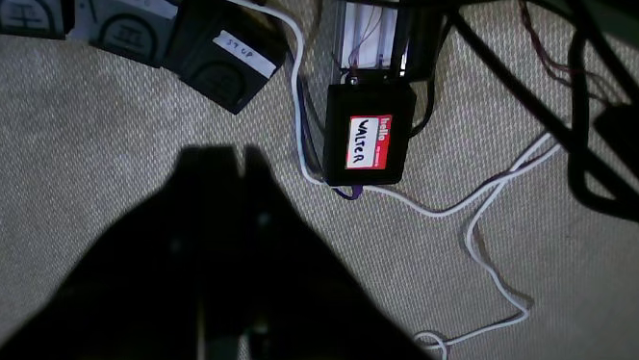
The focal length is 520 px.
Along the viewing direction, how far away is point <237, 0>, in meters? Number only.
0.597
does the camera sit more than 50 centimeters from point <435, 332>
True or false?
true
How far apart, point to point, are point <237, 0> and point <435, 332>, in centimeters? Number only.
66.0
